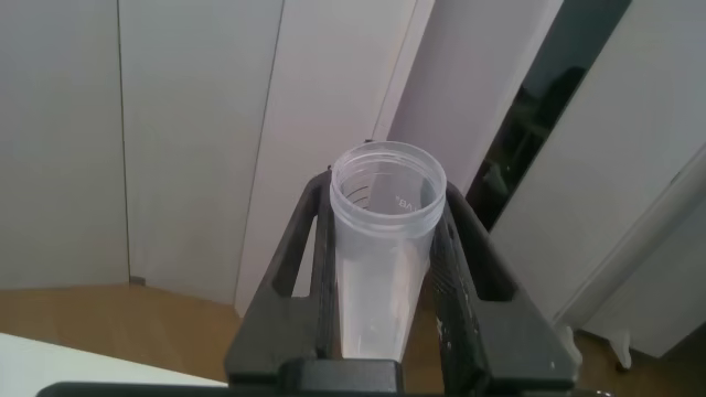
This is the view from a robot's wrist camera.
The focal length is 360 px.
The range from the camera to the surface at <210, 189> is 112.8 centimeters.
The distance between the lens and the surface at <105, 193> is 112.2 centimeters.
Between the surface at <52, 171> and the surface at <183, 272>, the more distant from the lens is the surface at <183, 272>.
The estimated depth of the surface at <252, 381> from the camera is 6.3 centimeters.
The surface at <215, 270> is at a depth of 130.8 centimeters.
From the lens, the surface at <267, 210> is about 108.7 centimeters away.
